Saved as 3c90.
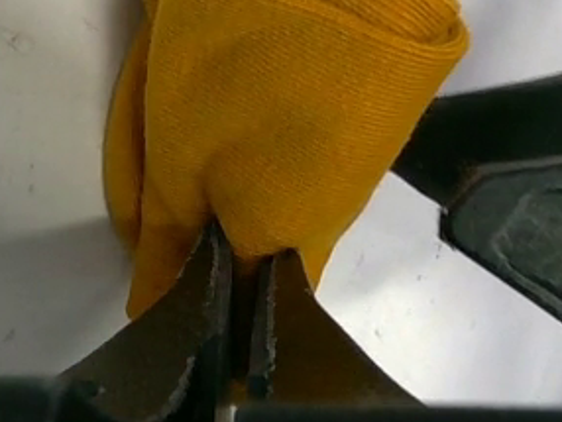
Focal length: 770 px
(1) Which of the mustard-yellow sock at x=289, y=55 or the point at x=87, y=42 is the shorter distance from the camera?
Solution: From the camera's viewpoint, the closer of the mustard-yellow sock at x=289, y=55 and the point at x=87, y=42 is the mustard-yellow sock at x=289, y=55.
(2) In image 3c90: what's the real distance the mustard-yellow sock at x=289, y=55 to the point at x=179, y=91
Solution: The mustard-yellow sock at x=289, y=55 and the point at x=179, y=91 are 20mm apart.
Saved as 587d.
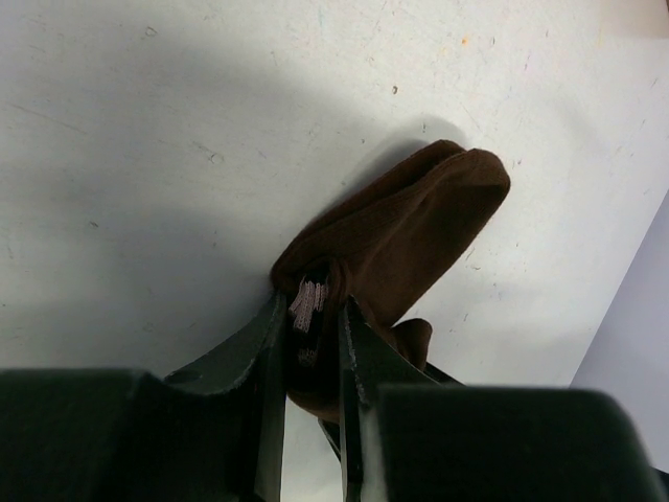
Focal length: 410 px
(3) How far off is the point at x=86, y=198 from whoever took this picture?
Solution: From the look of it, the point at x=86, y=198 is 99mm from the camera.
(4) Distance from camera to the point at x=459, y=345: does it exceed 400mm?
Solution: No.
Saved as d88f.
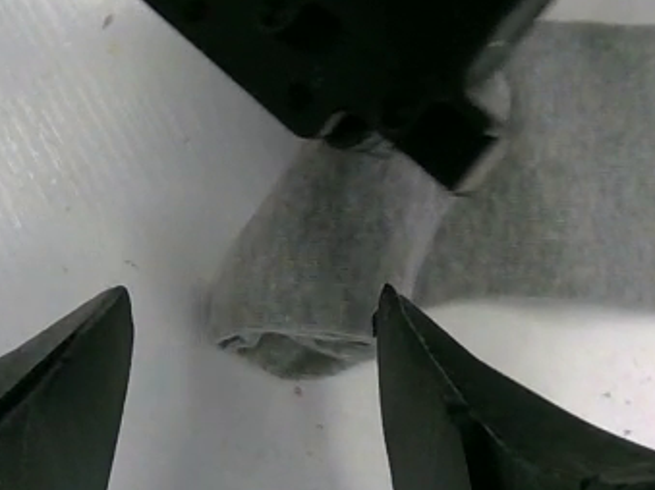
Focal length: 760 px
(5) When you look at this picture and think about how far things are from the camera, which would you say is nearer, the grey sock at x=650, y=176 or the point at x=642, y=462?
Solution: Depth-wise, of the grey sock at x=650, y=176 and the point at x=642, y=462, the nearer is the point at x=642, y=462.
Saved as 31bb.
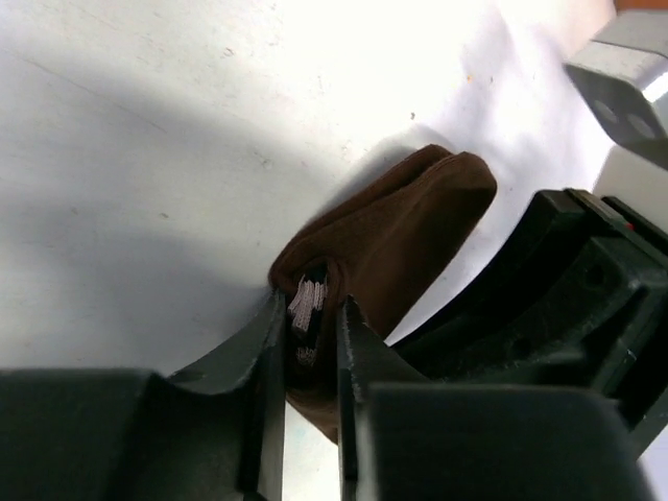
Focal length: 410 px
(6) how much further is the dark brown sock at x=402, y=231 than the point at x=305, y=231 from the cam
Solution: The additional distance from the camera to the dark brown sock at x=402, y=231, beyond the point at x=305, y=231, is 24mm.
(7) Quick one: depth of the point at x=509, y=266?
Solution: From the lens, the point at x=509, y=266 is about 159mm away.
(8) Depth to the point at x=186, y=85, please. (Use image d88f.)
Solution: The point at x=186, y=85 has a depth from the camera of 192mm.
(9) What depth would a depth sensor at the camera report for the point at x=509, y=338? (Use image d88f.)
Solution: The camera sees the point at x=509, y=338 at a depth of 218mm.
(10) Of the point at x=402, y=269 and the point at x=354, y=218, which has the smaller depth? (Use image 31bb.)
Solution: Looking at the point at x=402, y=269 and the point at x=354, y=218, what sits nearer the lens is the point at x=354, y=218.
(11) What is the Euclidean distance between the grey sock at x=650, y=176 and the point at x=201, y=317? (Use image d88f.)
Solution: The vector from the grey sock at x=650, y=176 to the point at x=201, y=317 has a length of 133mm.
